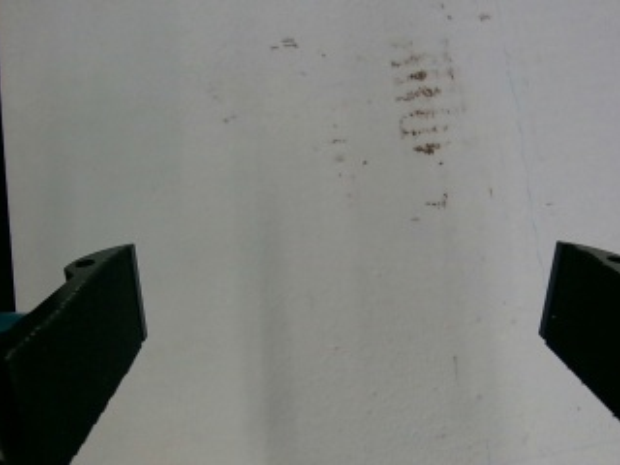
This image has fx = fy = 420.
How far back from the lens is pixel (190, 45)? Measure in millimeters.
239 millimeters

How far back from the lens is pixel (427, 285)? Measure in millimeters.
252 millimeters

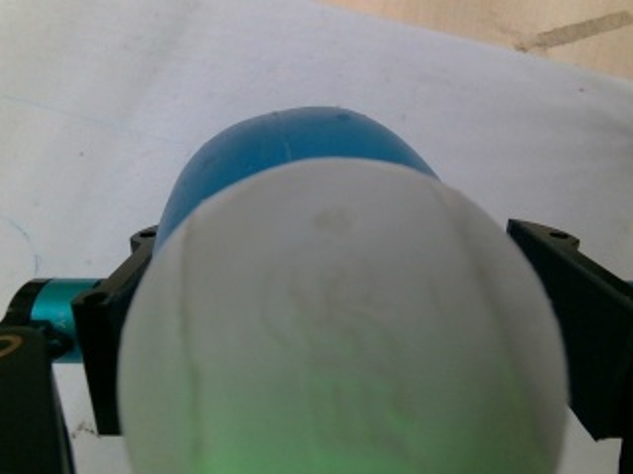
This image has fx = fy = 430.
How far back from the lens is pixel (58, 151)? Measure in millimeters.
254 millimeters

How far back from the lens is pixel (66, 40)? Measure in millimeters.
281 millimeters

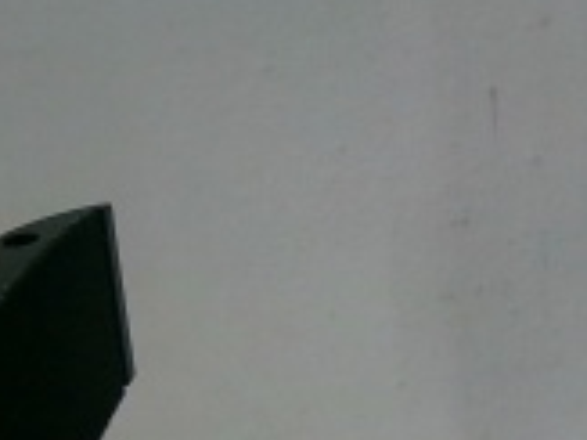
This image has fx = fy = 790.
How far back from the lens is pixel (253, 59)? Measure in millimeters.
248 millimeters

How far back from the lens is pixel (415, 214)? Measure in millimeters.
261 millimeters

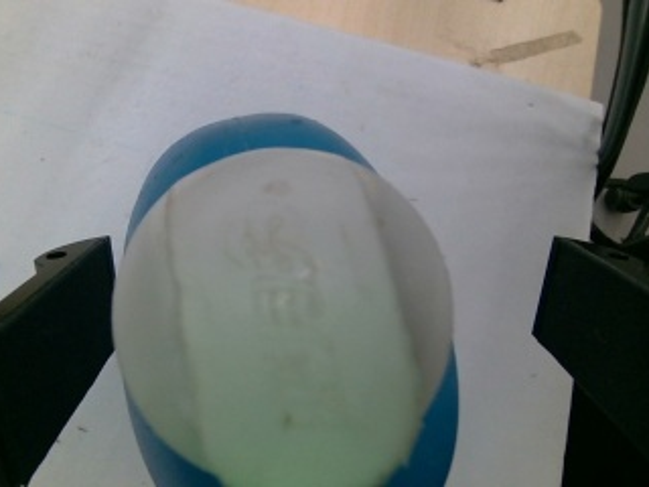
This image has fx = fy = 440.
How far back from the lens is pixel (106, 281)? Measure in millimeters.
90 millimeters

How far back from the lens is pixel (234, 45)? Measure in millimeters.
293 millimeters

